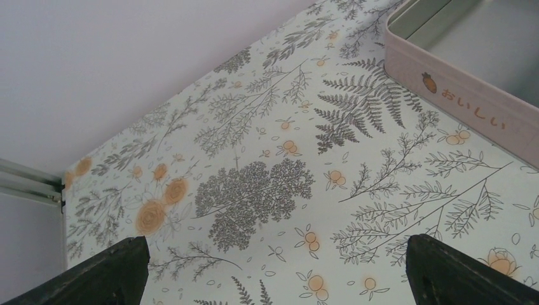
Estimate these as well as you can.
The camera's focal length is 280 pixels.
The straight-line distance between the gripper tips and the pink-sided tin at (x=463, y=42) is 30.8 centimeters.
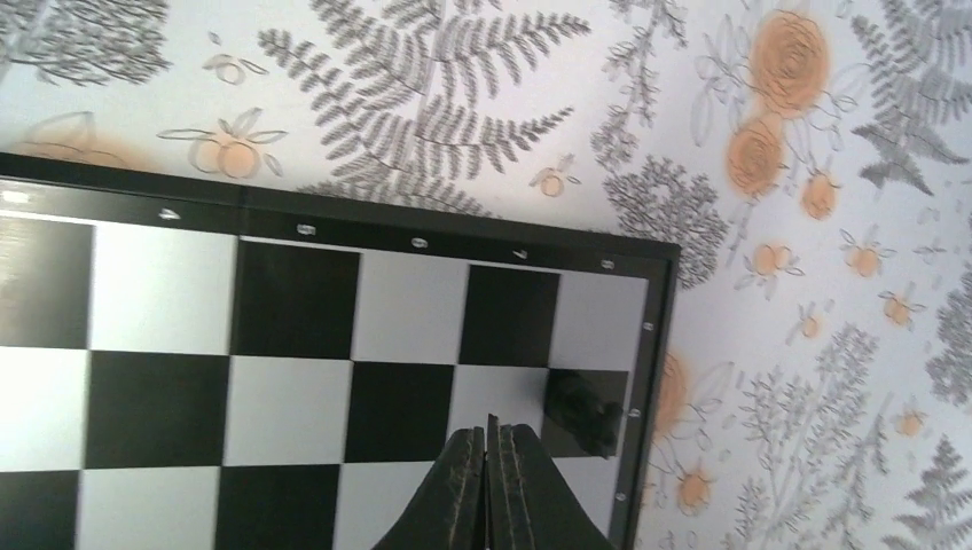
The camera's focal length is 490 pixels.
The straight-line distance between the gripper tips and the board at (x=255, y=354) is 7.9 centimeters.
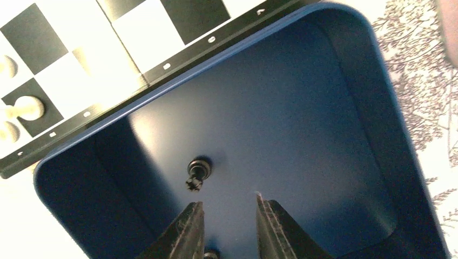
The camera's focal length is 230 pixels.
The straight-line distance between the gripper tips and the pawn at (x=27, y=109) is 15.4 centimeters.
